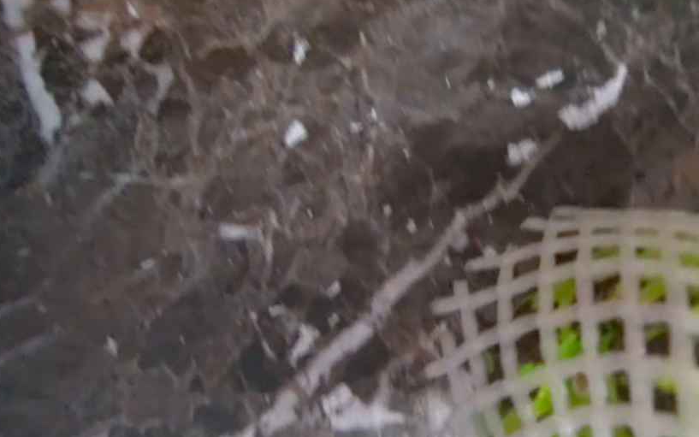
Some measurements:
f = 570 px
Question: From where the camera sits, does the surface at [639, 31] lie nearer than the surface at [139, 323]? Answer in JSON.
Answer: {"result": true}

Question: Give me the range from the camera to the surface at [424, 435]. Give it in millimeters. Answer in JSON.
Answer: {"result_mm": 153}

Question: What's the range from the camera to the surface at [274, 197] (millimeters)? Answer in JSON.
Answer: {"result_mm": 161}

